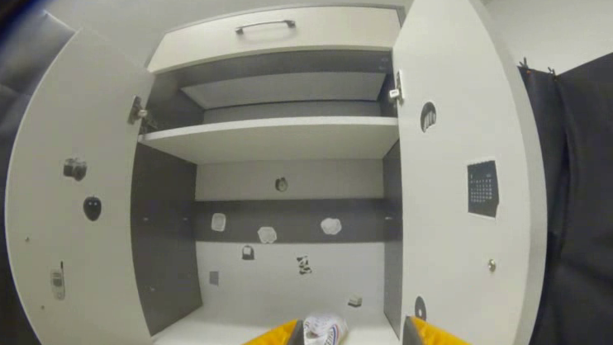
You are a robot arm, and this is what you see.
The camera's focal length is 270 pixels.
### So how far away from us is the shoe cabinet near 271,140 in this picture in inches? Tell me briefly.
20.4 inches.

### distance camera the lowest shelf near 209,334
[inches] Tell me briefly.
Depth: 17.2 inches.

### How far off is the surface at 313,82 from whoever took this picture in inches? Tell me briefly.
Estimated at 23.1 inches.

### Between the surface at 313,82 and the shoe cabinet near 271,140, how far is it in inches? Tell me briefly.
Just about 7.7 inches.

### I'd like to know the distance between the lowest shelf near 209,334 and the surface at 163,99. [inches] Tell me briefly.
Around 22.9 inches, point to point.

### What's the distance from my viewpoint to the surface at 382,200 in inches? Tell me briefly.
Around 25.2 inches.

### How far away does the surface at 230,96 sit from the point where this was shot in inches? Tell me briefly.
Looks like 25.8 inches.

